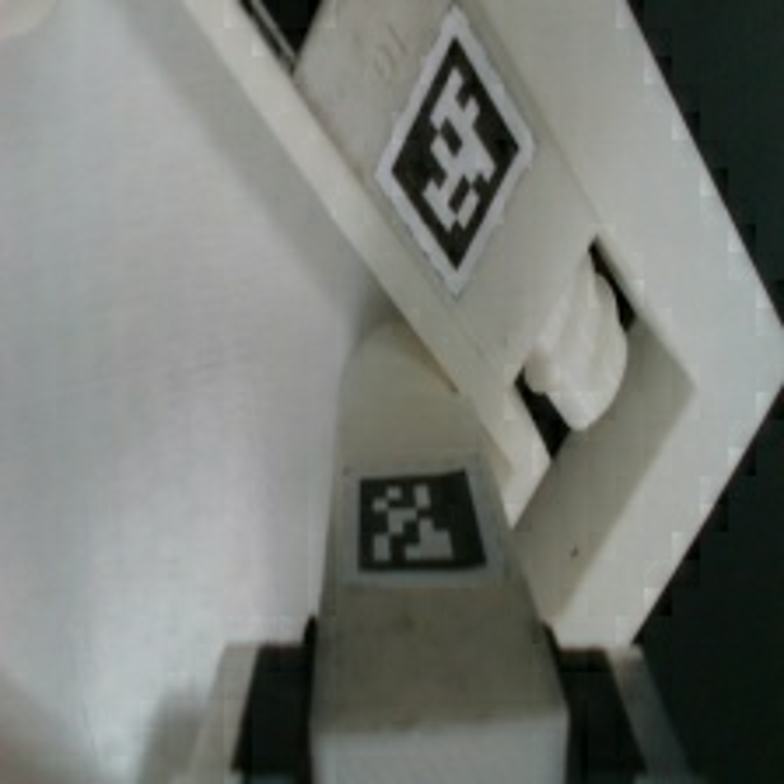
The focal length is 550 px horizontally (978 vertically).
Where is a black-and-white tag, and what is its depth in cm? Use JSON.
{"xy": [453, 162], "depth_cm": 11.7}
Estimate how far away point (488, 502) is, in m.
0.086
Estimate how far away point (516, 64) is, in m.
0.113
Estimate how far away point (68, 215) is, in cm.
13.5
